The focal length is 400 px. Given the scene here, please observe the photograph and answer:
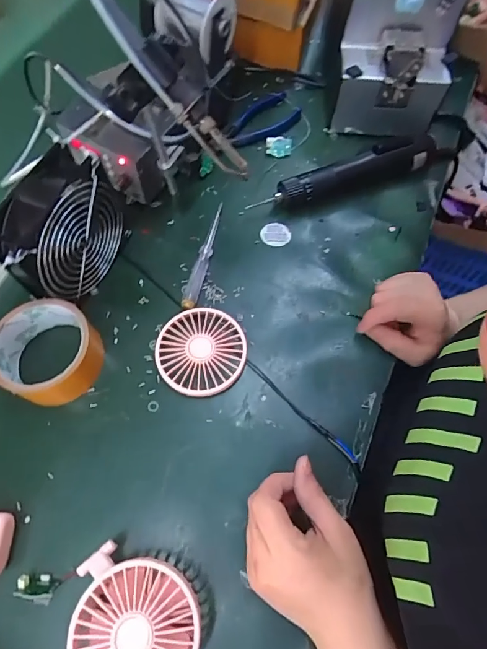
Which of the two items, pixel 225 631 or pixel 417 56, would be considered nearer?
pixel 225 631

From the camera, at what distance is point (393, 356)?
39.4 centimetres

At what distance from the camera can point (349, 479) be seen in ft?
1.173

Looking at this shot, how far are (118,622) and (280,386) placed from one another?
0.724 ft

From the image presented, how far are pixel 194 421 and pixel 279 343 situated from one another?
11.3cm

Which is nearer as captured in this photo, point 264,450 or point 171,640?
point 171,640

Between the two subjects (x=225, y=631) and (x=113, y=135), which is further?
(x=113, y=135)

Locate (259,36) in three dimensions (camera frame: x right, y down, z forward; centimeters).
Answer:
(2.1, -36.7, 51.4)

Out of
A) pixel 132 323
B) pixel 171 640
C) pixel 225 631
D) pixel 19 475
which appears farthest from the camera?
pixel 132 323

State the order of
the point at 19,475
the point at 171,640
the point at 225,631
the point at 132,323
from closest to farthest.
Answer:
the point at 171,640 → the point at 225,631 → the point at 19,475 → the point at 132,323

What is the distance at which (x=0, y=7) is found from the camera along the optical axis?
674 mm

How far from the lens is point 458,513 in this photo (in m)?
0.234

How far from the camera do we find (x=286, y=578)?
0.264 meters

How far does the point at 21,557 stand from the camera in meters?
0.329

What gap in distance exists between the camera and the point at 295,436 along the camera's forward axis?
372mm

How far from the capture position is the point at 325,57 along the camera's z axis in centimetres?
61.7

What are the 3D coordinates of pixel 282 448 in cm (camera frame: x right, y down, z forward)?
(3.6, 11.3, 36.9)

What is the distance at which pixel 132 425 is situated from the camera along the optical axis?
0.374 meters

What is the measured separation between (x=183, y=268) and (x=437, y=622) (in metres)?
0.360

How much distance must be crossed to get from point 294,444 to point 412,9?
0.481 meters

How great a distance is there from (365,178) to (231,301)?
0.731ft

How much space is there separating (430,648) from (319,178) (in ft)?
1.378

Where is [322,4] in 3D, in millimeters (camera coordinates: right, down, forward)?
(113, -457, 576)
